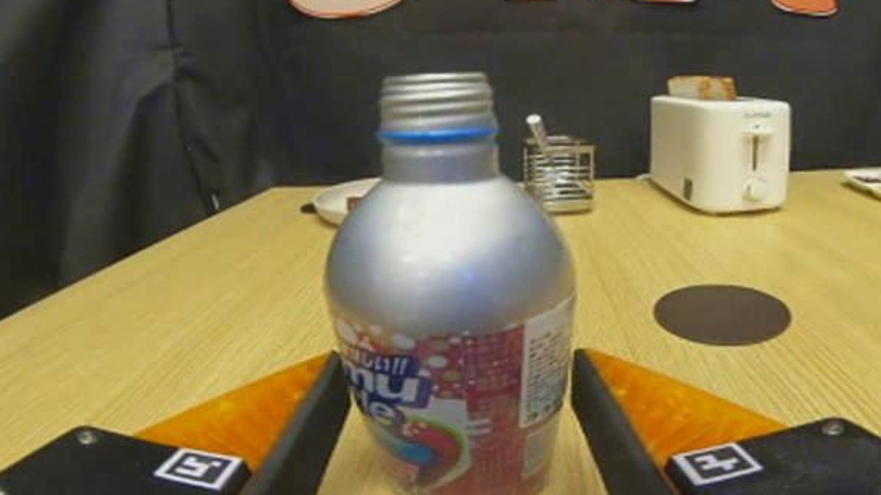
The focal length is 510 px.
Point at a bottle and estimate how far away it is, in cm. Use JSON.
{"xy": [450, 304], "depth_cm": 11.8}
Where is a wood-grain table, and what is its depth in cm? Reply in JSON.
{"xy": [168, 332], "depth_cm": 32.1}
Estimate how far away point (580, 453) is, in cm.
18.8
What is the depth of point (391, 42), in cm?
88.3
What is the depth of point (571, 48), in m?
0.815
